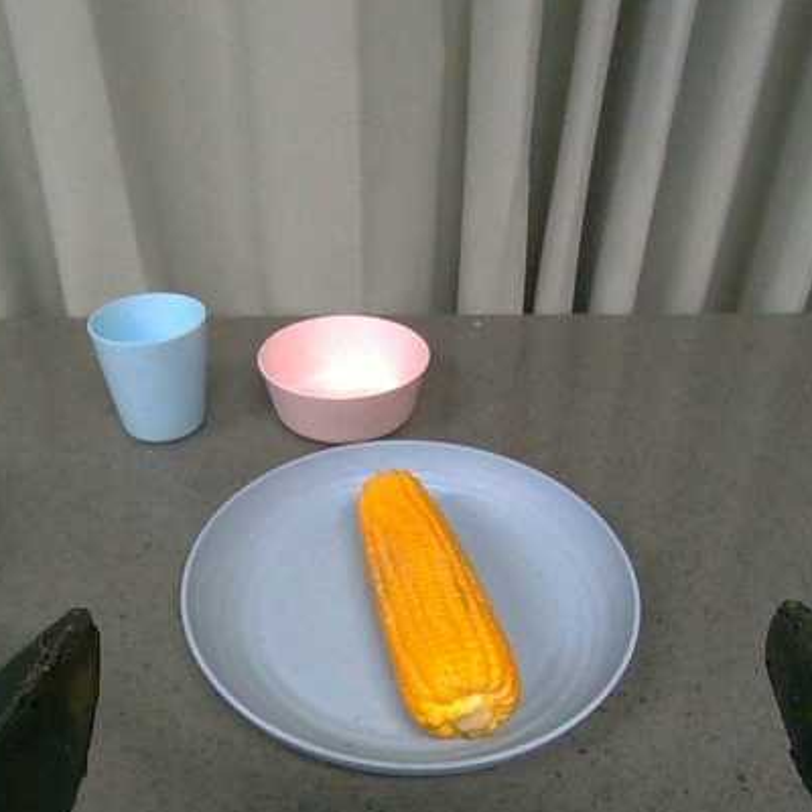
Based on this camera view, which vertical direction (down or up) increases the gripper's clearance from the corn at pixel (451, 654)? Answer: up
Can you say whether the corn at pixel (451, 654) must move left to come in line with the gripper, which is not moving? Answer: yes
